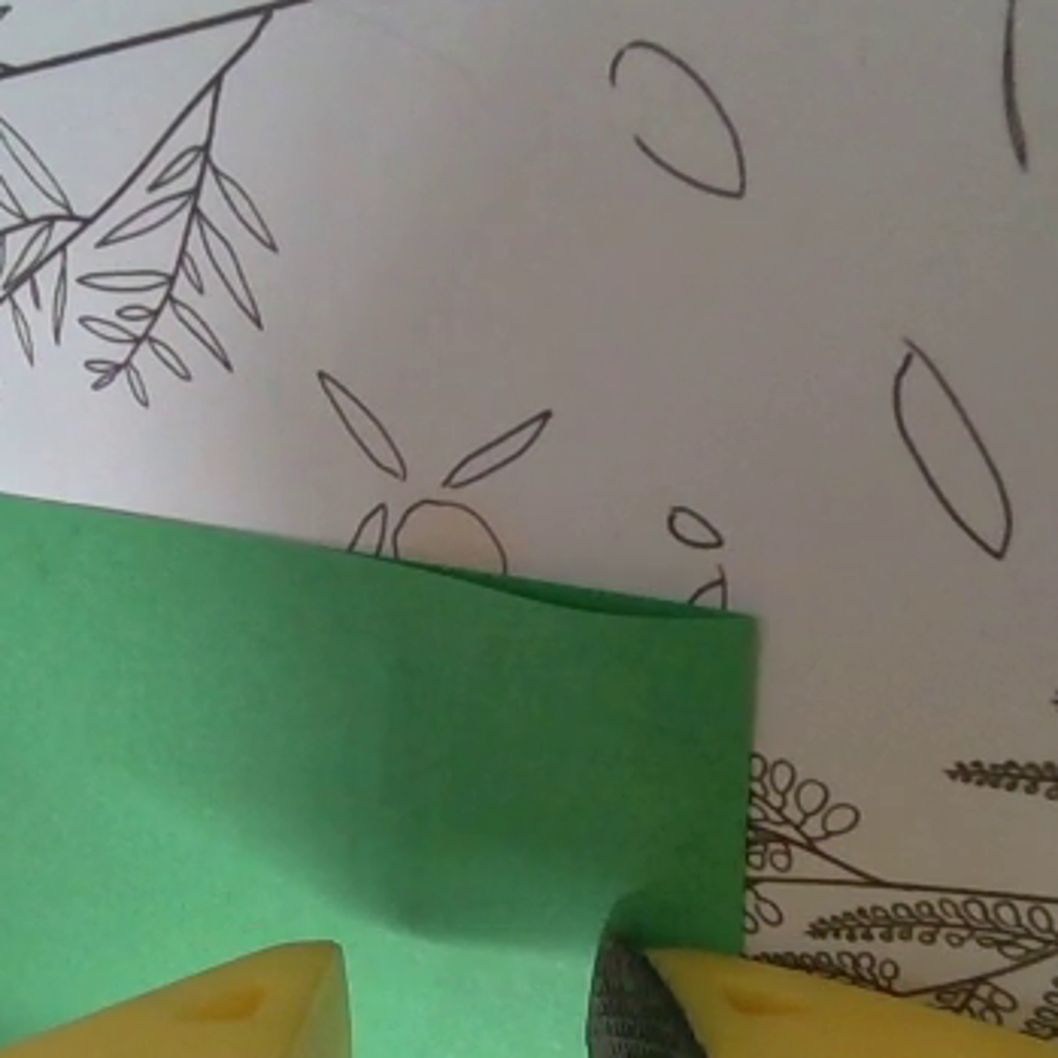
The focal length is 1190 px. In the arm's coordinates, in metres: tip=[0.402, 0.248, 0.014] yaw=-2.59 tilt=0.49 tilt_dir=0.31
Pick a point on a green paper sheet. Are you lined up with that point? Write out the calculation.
Green paper sheet: at (165, 750)
Where the gripper would land: (515, 973)
Offset right in the image ≈ -0.034 m
Offset up in the image ≈ 0.013 m
Image right, in the arm's axes = (cos(yaw), sin(yaw)) = (cos(-2.59), sin(-2.59)) = (-0.852, -0.524)
Image up, in the arm's axes = (-sin(yaw), cos(yaw)) = (0.524, -0.852)
Move = offset right × image right + offset up × image up = -0.034 × (-0.852, -0.524) + 0.013 × (0.524, -0.852) = (0.036, 0.007) m
Goal = tip + move = (0.402, 0.248) + (0.036, 0.007) = (0.438, 0.255) m
Length of the move = √(0.036² + 0.007²) = 0.037 m
Lined up (within 0.02 m)? 0.037 ≥ 0.02, so no
